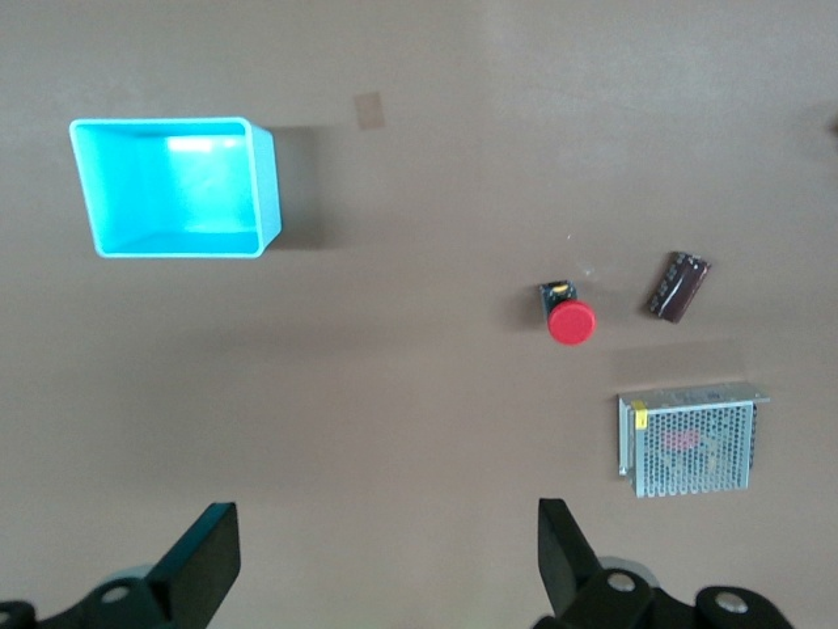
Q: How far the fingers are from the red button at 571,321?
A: about 11.4 inches
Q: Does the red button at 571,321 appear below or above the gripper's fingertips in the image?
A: above
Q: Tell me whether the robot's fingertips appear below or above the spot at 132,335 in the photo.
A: below
